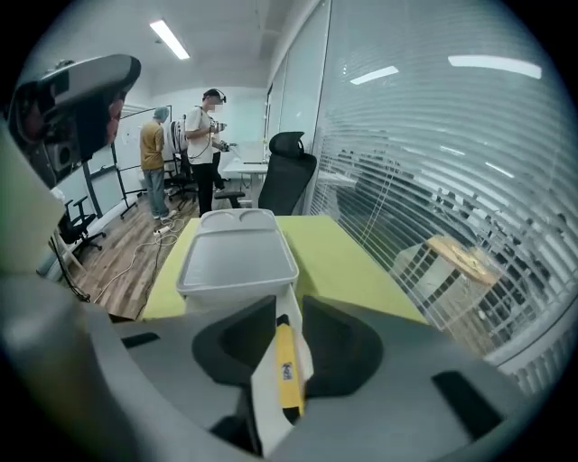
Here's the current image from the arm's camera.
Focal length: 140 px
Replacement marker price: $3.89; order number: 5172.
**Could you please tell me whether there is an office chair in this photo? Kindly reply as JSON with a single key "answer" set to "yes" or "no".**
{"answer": "yes"}

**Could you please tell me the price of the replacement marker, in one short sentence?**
The replacement marker costs $3.89.

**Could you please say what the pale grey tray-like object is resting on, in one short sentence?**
It is resting on the yellow-green tabletop.

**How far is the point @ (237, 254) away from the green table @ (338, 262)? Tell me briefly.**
26.5 centimeters or so.

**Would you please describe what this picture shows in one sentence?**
A wide-angle view from a gripper shows a pale tray-like object on a yellow-green surface in an office, with people standing in the background and a glass partition with blinds on the right.

